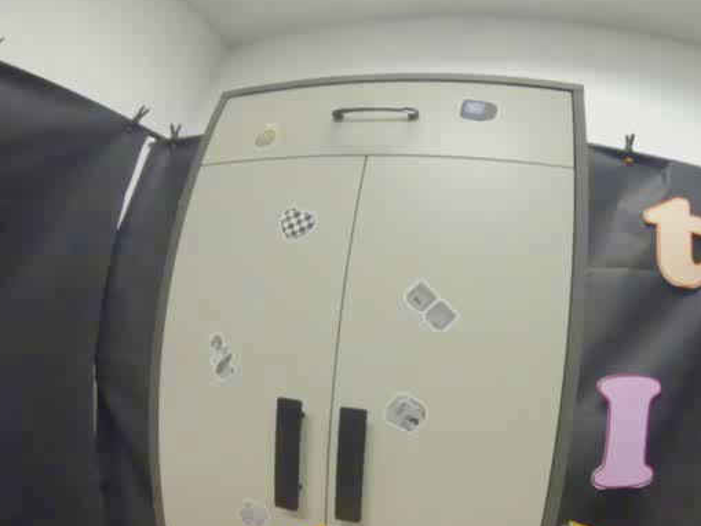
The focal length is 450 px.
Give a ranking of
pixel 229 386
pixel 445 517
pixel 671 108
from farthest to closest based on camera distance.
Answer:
pixel 671 108 > pixel 229 386 > pixel 445 517

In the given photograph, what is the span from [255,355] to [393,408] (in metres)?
0.18

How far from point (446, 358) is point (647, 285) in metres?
0.78

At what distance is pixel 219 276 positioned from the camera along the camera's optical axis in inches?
21.65

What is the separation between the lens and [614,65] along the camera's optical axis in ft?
4.06

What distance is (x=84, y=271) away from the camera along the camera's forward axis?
1.02 m

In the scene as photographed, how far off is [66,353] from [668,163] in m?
1.73

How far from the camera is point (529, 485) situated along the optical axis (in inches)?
14.95

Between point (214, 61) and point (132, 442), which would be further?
point (214, 61)

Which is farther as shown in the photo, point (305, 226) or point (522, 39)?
point (522, 39)

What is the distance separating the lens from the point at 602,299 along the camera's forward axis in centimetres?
92.9

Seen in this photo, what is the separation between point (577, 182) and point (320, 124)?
13.73 inches

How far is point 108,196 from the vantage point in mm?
1100

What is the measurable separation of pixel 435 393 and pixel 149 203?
1.08m

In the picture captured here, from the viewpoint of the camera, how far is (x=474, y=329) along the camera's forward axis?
44.7cm

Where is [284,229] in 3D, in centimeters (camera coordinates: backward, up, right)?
(-55.0, 5.0, -8.3)

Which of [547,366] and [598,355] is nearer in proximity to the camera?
[547,366]

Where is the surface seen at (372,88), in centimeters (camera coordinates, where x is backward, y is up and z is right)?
(-60.1, 29.1, 1.8)

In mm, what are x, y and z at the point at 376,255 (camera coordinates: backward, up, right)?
(-506, 10, 29)

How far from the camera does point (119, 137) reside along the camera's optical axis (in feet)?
3.71

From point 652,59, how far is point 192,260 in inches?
66.37

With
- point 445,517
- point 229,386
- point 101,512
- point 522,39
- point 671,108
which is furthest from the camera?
point 522,39

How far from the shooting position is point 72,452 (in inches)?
34.68
